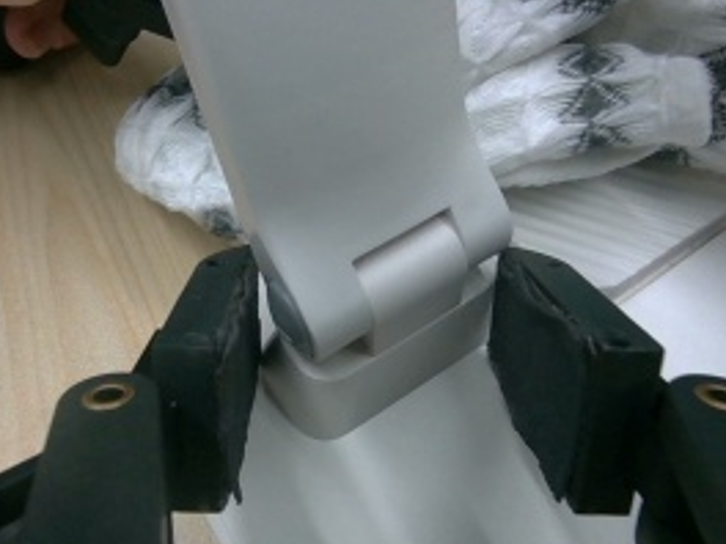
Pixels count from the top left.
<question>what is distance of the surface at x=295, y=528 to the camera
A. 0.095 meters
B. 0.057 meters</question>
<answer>A. 0.095 meters</answer>
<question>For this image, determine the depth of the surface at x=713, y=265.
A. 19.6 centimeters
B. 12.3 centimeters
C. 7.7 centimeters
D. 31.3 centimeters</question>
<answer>B. 12.3 centimeters</answer>
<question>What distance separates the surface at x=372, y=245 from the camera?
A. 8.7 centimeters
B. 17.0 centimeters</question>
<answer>A. 8.7 centimeters</answer>
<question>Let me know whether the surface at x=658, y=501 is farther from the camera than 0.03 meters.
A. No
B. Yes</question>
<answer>B. Yes</answer>
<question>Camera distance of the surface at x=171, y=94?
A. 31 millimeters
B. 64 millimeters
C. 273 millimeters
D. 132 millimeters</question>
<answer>D. 132 millimeters</answer>
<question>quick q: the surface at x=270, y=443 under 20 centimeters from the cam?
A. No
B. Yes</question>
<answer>B. Yes</answer>
